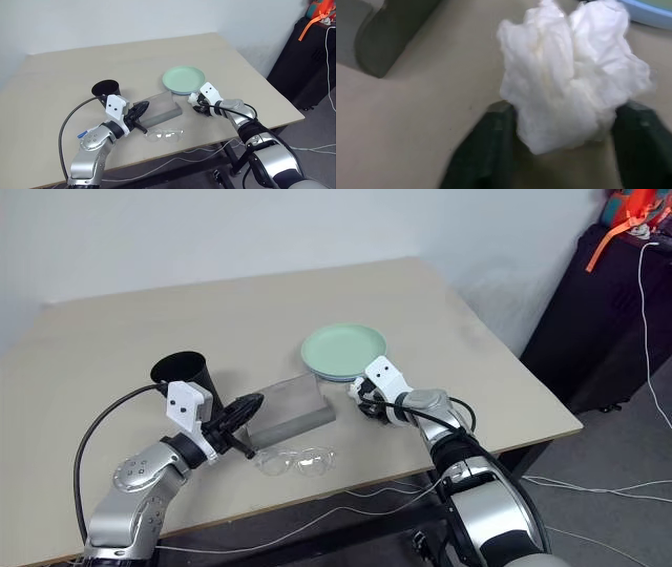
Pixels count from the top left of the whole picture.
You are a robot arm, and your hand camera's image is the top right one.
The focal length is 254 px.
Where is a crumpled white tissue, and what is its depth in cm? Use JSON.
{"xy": [571, 72], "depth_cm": 7.9}
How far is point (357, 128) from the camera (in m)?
0.094
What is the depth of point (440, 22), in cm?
11.9
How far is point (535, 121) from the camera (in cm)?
8.0
